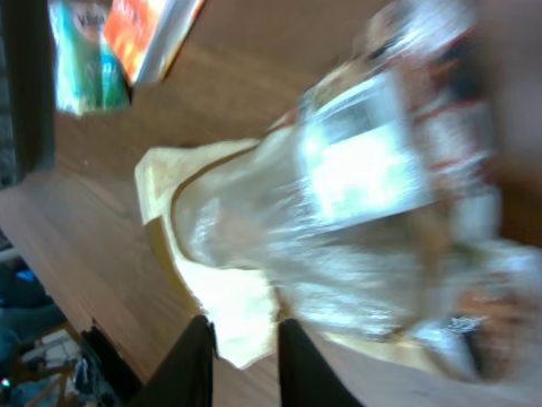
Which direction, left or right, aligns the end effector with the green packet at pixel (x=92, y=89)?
left
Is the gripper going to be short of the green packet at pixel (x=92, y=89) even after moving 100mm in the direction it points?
yes
